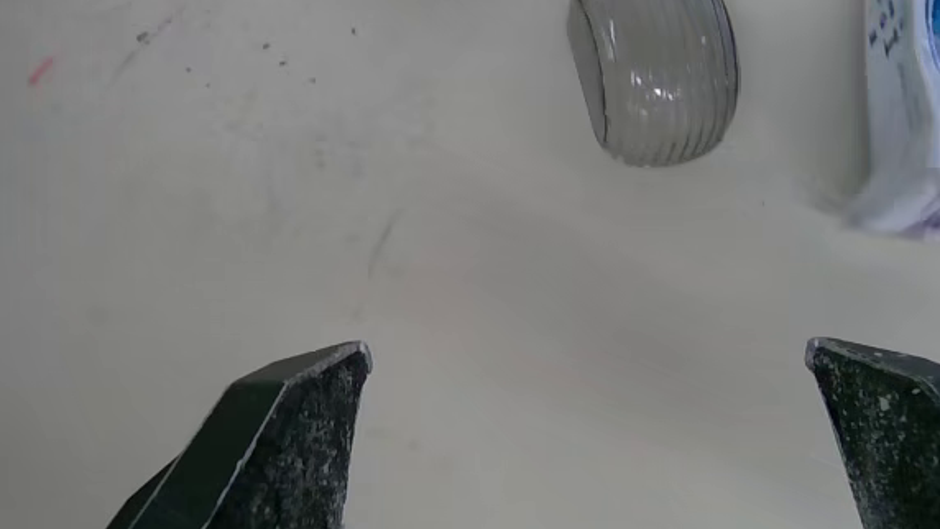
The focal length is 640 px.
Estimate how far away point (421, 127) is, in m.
0.194
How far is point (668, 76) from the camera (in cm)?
17.7
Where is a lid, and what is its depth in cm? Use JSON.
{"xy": [654, 55], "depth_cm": 17.7}
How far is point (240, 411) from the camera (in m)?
0.069
